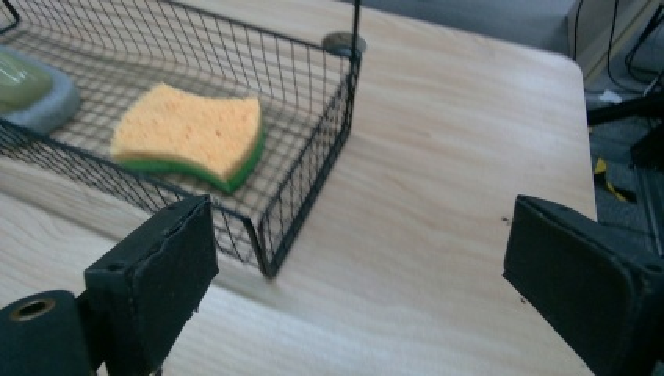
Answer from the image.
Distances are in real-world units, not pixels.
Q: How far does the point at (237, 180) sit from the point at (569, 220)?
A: about 8.2 inches
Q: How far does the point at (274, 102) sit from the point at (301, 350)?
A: about 8.2 inches
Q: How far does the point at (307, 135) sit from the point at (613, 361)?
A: about 9.8 inches
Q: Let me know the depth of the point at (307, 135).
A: about 11.3 inches
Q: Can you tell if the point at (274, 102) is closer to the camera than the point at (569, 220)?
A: no
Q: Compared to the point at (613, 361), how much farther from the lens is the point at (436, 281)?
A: about 6.3 inches
